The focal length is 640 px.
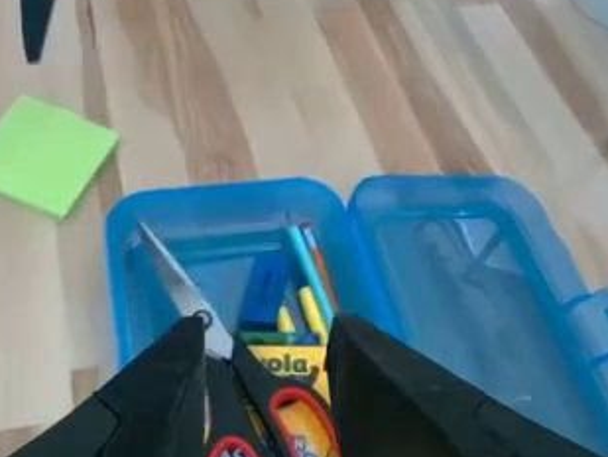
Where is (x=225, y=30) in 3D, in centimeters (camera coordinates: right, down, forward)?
(-6.4, -15.8, 50.5)

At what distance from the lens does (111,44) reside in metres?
0.47

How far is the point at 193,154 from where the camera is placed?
1.398 feet

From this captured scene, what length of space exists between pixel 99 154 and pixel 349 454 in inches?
13.66

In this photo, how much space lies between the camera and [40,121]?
404mm

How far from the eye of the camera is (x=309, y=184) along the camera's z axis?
1.256 ft

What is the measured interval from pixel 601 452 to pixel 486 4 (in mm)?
395

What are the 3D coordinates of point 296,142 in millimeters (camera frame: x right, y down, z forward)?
(-7, -60, 454)

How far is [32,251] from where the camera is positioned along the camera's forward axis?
0.36 m

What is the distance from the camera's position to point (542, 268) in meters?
0.42

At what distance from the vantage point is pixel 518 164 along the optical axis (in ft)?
1.61

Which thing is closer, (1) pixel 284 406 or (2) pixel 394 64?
(1) pixel 284 406

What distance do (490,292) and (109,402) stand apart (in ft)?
1.23

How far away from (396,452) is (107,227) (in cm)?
29.0

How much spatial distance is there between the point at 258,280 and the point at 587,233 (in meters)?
0.24

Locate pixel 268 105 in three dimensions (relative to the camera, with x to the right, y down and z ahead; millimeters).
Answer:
(-28, -90, 468)

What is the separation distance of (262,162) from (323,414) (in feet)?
0.64

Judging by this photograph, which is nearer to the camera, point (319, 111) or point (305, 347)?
point (305, 347)

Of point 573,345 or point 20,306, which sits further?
point 573,345

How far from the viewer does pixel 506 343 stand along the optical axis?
0.40 metres

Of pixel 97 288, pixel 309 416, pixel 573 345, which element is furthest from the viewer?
pixel 573 345

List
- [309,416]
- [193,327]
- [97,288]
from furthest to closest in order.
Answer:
[97,288], [309,416], [193,327]

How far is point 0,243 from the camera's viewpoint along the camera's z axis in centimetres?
35.3
